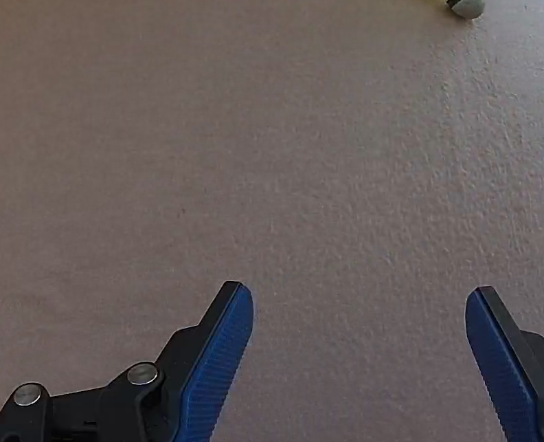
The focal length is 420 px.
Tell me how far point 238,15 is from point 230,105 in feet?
0.221

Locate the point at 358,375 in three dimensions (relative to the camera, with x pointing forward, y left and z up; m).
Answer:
(0.173, -0.035, -0.068)

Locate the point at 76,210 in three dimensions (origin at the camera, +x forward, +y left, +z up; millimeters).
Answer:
(187, 94, 3)

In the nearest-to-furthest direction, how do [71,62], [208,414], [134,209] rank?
[208,414], [134,209], [71,62]

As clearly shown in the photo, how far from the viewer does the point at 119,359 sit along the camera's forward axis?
0.167 metres

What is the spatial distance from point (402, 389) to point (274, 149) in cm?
12.8

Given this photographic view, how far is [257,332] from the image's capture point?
177 mm

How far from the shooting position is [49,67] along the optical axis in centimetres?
21.1

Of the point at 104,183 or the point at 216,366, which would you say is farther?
the point at 104,183

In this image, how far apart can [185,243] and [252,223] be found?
3.2 cm

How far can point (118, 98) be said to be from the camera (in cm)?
20.8

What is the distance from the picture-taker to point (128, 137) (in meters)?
0.201

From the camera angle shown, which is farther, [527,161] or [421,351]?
[527,161]

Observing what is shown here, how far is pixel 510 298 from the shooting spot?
189 mm

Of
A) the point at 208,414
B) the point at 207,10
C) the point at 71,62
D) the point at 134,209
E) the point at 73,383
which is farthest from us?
the point at 207,10

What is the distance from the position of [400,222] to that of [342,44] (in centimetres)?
11.4

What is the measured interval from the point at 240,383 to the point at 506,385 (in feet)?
0.385

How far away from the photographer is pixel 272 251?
0.189 meters

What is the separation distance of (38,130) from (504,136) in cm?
26.7

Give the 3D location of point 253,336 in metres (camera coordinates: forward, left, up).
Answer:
(0.176, 0.009, -0.049)

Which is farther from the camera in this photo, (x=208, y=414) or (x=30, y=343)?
(x=30, y=343)

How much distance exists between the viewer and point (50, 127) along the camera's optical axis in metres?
0.199

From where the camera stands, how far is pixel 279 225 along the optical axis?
0.194 meters
